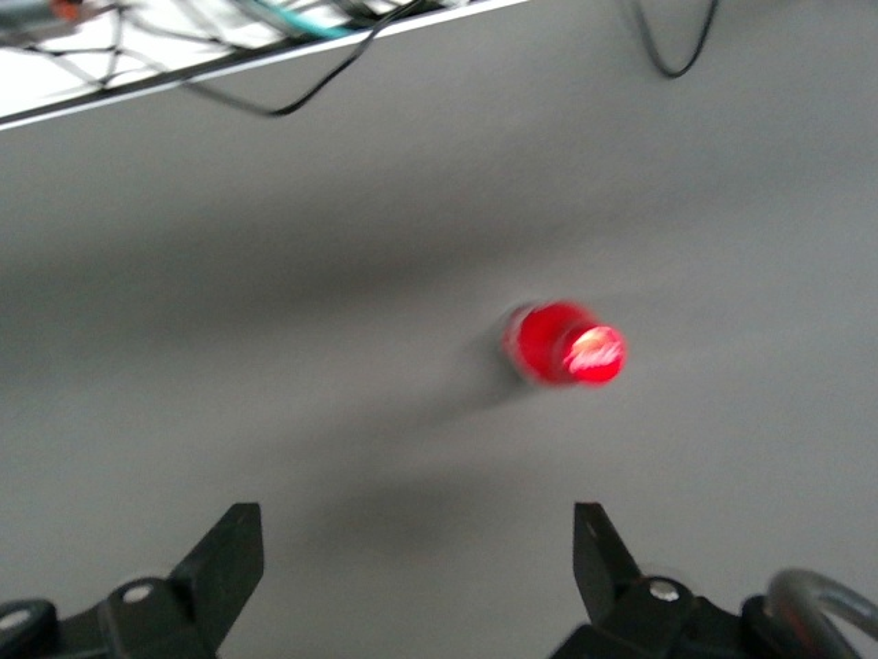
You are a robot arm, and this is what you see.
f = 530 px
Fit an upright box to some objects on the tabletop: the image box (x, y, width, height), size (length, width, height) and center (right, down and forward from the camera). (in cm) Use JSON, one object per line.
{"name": "red plastic bottle", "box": [502, 301, 125, 85], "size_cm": [4.5, 4.2, 17.4], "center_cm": [6.3, 0.6, 33.7]}

